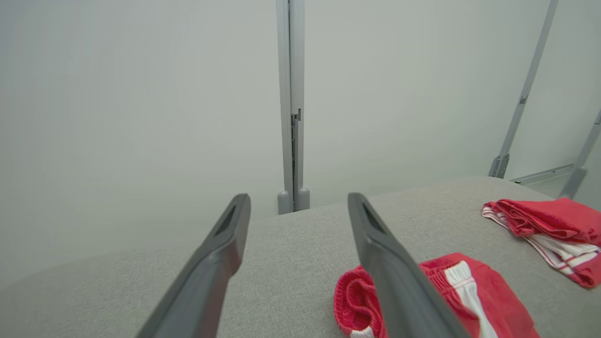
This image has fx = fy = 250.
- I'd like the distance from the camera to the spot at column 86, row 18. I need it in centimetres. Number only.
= 50.8
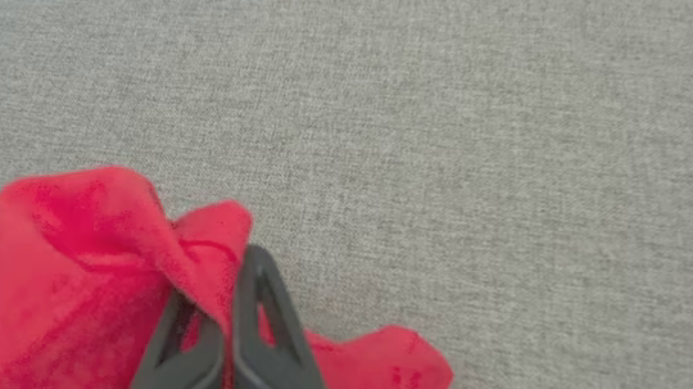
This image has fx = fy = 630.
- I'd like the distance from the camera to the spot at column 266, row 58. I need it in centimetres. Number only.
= 21.2
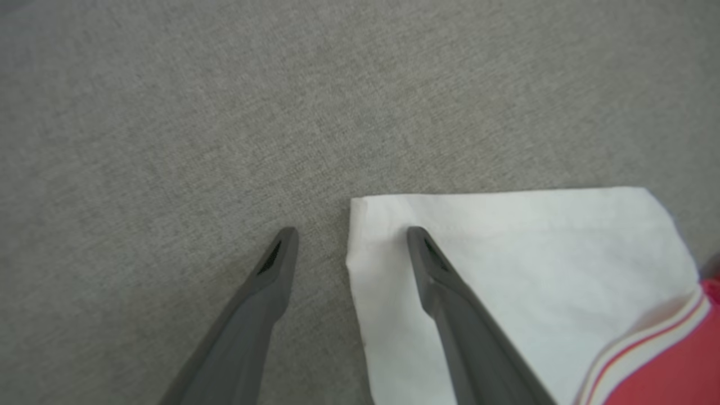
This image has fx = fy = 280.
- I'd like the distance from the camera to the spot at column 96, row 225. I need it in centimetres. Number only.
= 9.0
